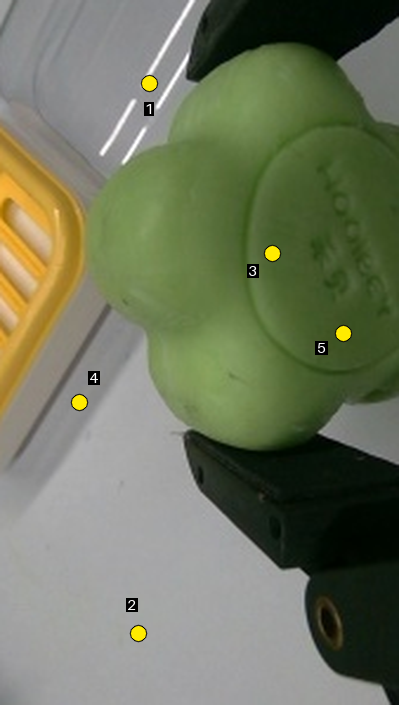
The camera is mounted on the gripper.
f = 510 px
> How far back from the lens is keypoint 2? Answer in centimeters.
19.4
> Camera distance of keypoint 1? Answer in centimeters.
17.2
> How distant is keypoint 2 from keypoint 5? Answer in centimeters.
16.5
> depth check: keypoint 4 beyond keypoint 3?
yep
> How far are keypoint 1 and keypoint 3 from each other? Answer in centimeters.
13.7
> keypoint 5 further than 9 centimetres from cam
nope
